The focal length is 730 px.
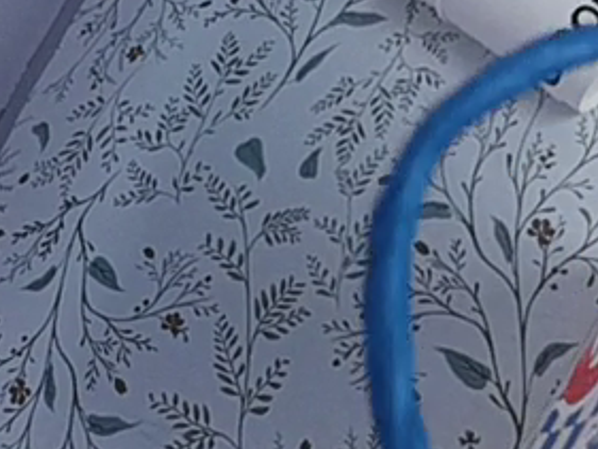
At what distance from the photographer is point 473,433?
0.348 m

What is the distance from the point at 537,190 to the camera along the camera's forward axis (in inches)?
15.91

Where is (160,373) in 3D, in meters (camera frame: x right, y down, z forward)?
(-0.078, 0.084, 0.397)

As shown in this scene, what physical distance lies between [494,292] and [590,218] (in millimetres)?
72

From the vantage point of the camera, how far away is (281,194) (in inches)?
17.21

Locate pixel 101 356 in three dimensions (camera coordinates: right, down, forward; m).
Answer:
(-0.116, 0.077, 0.410)

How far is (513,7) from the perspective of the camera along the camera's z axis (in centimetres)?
39.5

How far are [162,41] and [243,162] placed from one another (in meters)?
0.137

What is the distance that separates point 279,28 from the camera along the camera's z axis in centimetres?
50.5

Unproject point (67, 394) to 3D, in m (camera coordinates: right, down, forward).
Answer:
(-0.136, 0.100, 0.403)

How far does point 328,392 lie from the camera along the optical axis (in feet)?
1.227

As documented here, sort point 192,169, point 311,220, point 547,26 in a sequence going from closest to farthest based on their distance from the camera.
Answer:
point 547,26, point 311,220, point 192,169

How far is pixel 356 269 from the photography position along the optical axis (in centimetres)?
40.4

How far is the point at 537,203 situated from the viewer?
1.314ft

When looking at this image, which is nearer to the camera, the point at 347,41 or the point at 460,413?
the point at 460,413

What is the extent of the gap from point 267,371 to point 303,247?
2.97 inches

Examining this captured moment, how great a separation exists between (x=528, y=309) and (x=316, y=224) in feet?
0.432

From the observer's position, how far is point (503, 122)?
43.0 cm

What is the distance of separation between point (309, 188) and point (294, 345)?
9.9 centimetres

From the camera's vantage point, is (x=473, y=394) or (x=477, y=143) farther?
(x=477, y=143)

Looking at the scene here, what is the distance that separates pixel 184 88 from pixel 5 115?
14.8 centimetres

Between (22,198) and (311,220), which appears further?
(22,198)

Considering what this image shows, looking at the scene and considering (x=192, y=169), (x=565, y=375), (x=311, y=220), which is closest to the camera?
(x=565, y=375)
